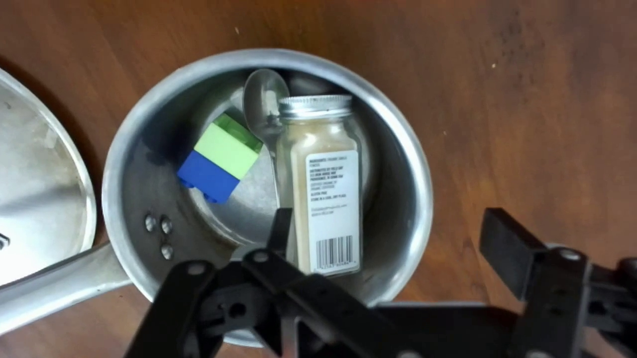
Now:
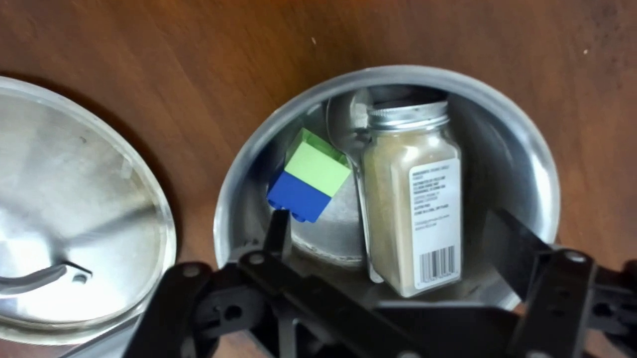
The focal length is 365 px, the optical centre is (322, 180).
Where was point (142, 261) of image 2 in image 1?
[62, 232]
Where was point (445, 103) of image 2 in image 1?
[348, 97]
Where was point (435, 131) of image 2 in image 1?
[336, 122]
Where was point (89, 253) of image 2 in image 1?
[9, 220]
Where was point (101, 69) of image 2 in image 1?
[29, 39]
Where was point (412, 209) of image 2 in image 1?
[308, 195]
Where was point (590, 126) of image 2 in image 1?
[499, 136]
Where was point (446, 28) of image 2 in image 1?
[363, 31]
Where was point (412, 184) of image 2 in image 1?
[308, 170]
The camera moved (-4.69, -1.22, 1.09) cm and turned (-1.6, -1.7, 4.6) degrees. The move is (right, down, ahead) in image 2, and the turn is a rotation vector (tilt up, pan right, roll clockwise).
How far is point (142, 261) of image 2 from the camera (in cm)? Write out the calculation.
Match in image 1: (62, 232)
Lens distortion: small
Without the rotation = (62, 232) rotated by (1.6, 1.7, -4.6) degrees = (83, 240)
Shift in x = 83 - 142 = -59 px
Pixels from centre = 83 - 322 = -239 px
Depth = (focal length * move right - pixels from centre * move ahead) / shift = (365 * (-4.69) - (-239) * 1.09) / (-59) = (-1711.85 - (-260.51)) / (-59) = -1451.34 / (-59) = 24.6 cm
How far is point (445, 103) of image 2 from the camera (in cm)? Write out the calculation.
Match in image 1: (348, 97)
Lens distortion: small
Without the rotation = (348, 97) rotated by (1.6, 1.7, -4.6) degrees = (352, 84)
Shift in x = 352 - 445 = -93 px
Pixels from centre = 352 - 322 = 30 px
Depth = (focal length * move right - pixels from centre * move ahead) / shift = (365 * (-4.69) - 30 * 1.09) / (-93) = (-1711.85 - 32.7) / (-93) = -1744.55 / (-93) = 18.8 cm
